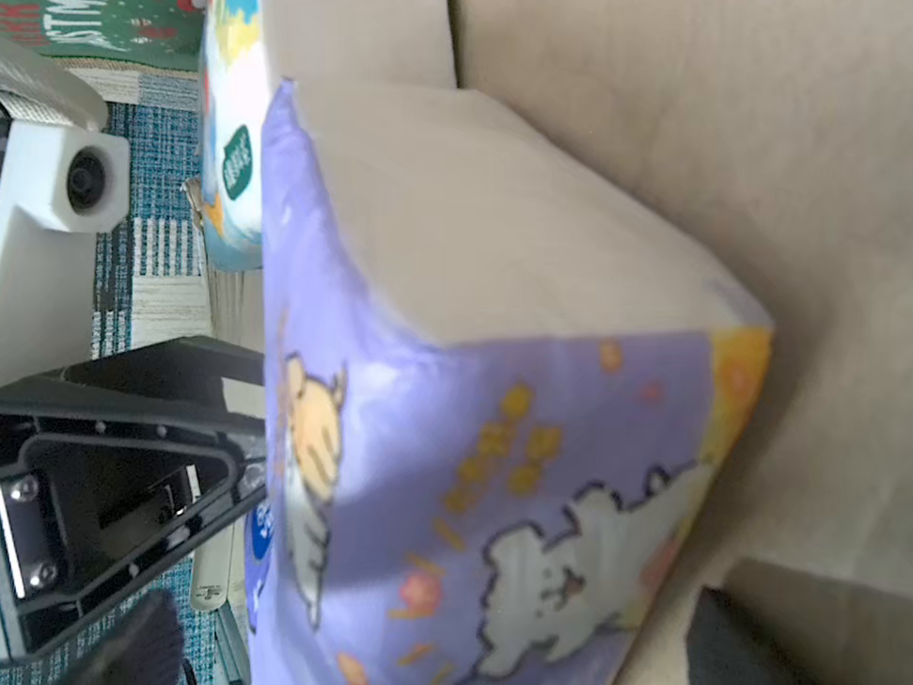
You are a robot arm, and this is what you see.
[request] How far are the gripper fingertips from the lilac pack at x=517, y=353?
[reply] approximately 5.1 cm
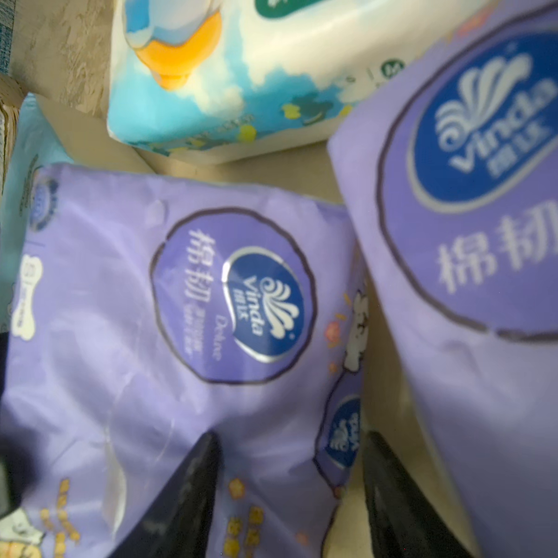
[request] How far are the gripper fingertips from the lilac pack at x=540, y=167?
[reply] approximately 8.9 cm
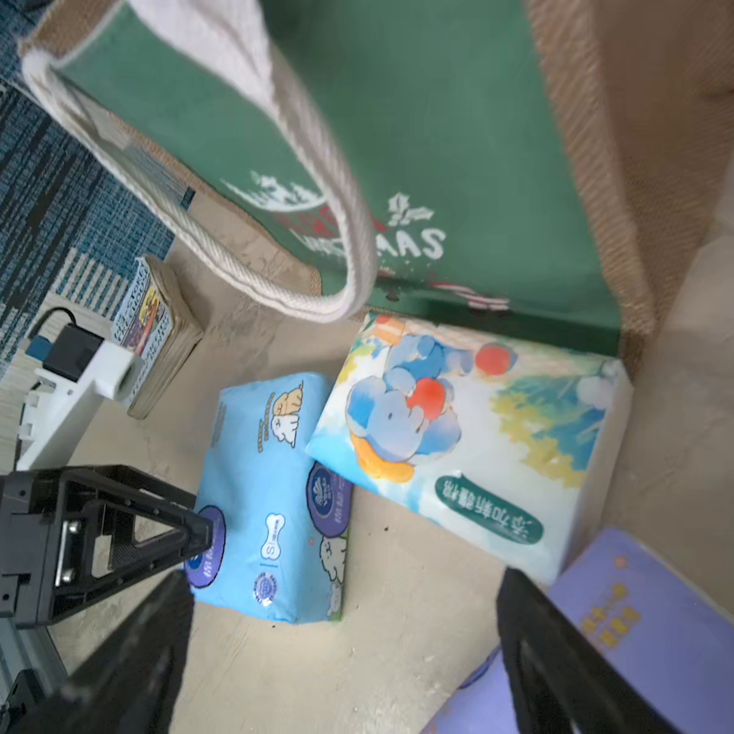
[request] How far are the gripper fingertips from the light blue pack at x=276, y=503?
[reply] approximately 15.8 cm
